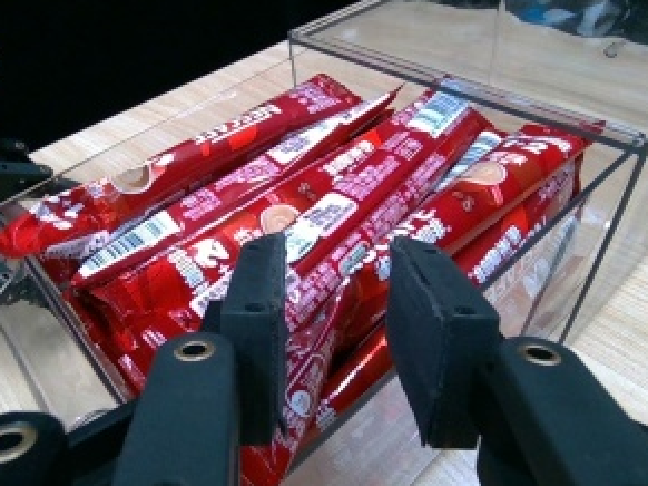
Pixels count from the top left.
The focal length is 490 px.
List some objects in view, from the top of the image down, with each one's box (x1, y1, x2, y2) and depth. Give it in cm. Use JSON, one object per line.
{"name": "red snack packet", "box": [71, 91, 396, 288], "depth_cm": 16.5}
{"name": "red snack packet", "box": [285, 94, 492, 328], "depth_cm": 12.9}
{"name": "red snack packet", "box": [80, 105, 416, 392], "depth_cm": 12.3}
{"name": "red snack packet", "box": [343, 125, 588, 348], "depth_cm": 13.5}
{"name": "red snack packet", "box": [301, 158, 579, 448], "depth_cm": 10.9}

